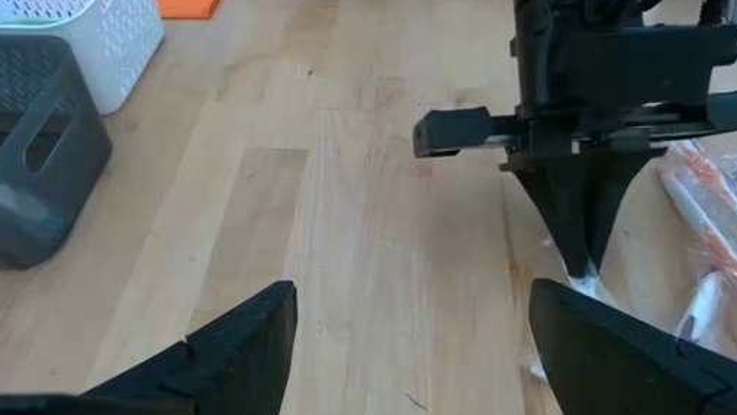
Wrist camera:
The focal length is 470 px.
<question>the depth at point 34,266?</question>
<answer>29.3cm.</answer>
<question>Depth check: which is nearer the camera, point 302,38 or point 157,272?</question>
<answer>Point 157,272.</answer>
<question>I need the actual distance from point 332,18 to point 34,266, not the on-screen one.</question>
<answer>33.2cm.</answer>
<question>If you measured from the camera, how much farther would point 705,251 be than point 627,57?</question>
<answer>9.3cm.</answer>
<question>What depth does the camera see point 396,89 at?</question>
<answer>39.4cm.</answer>
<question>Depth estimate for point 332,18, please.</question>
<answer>46.4cm.</answer>
